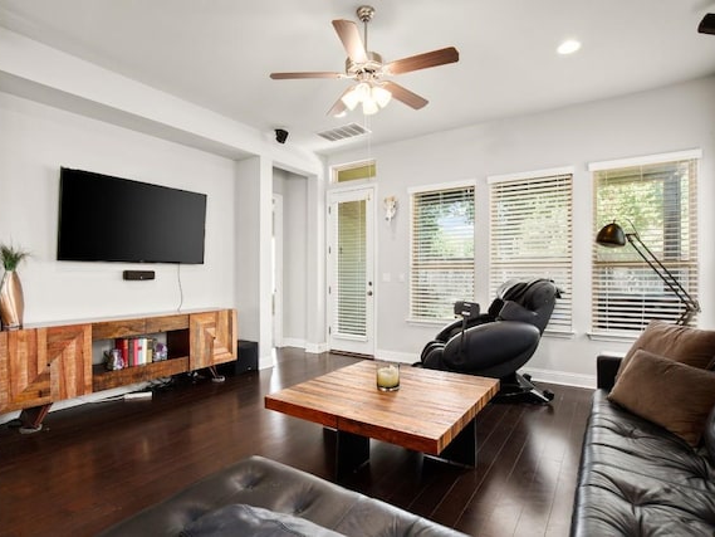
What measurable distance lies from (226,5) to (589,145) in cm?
347

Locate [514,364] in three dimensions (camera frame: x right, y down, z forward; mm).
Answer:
(1342, 816, 3360)

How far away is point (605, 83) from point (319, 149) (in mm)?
3371

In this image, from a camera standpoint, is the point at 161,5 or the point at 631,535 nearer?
the point at 631,535

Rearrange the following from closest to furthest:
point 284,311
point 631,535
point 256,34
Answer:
point 631,535 < point 256,34 < point 284,311

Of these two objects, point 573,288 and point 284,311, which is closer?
point 573,288

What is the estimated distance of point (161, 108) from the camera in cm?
375

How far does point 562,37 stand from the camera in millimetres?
2832

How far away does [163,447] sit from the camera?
268cm

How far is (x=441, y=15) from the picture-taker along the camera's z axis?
8.54 feet

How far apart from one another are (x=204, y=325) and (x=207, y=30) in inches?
104

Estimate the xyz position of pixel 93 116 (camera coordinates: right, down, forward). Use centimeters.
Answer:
(-237, -136, 359)

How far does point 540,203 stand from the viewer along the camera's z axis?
13.7 ft

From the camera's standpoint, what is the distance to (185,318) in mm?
3941

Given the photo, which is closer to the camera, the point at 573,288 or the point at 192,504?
the point at 192,504

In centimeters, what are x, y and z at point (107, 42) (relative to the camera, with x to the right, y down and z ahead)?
(-185, -167, 295)

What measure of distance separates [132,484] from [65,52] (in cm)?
315

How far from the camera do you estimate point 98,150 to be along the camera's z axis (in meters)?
3.69

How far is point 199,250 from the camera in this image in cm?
448

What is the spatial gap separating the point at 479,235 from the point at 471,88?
5.25 feet

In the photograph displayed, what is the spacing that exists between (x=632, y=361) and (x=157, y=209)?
419 centimetres

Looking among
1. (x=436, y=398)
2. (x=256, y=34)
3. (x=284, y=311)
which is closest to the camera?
(x=436, y=398)

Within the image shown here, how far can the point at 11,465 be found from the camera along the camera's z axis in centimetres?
241
